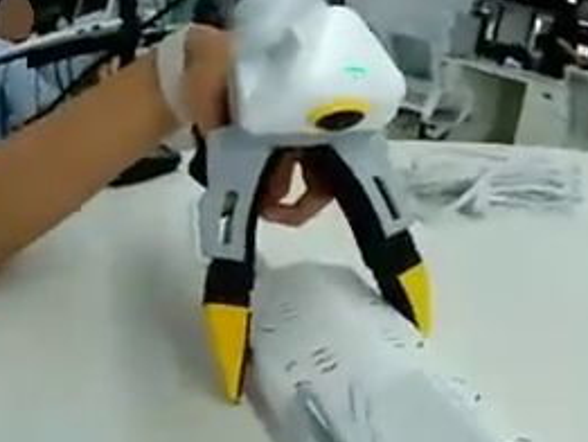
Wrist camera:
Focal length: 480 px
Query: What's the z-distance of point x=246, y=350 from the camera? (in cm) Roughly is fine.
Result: approx. 23 centimetres
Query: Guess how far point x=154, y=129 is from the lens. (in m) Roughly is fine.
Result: approx. 0.31 metres
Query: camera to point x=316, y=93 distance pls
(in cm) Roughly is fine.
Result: approx. 20 centimetres
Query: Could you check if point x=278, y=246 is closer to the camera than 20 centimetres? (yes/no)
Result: no
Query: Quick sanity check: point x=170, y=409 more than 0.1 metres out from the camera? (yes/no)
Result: yes
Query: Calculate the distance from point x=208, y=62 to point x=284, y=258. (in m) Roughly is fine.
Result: approx. 0.17 metres
